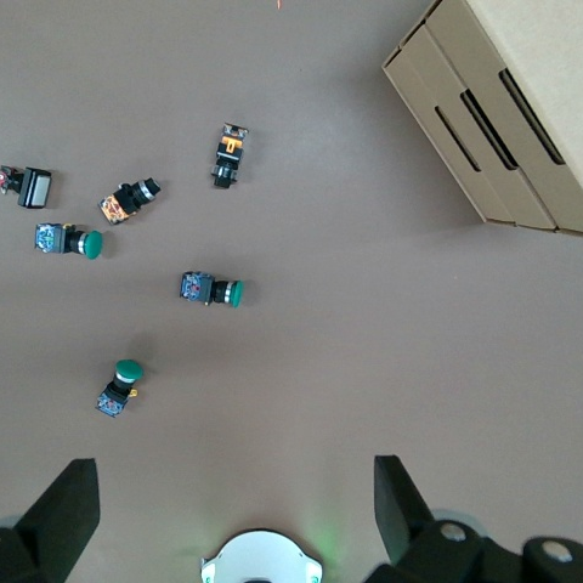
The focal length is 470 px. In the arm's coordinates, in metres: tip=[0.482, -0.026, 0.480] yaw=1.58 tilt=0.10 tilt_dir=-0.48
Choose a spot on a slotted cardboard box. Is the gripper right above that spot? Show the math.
Slotted cardboard box: at (527, 91)
Where the gripper would land: (272, 265)
Gap right in the image ≈ 0.201 m
Gap up in the image ≈ 0.168 m
Image right, in the arm's axes = (cos(yaw), sin(yaw)) = (cos(1.58), sin(1.58)) = (-0.009, 1.000)
Image up, in the arm's axes = (-sin(yaw), cos(yaw)) = (-1.000, -0.009)
Move = gap right · image right + gap up · image up = 0.201 · (-0.009, 1.000) + 0.168 · (-1.000, -0.009) = (-0.170, 0.199) m
Target = tip + move = (0.482, -0.026) + (-0.170, 0.199) = (0.312, 0.173) m
Distance to move = √((-0.170)² + 0.199²) = 0.262 m
Lined up (within 0.02 m)? 0.262 ≥ 0.02, so no
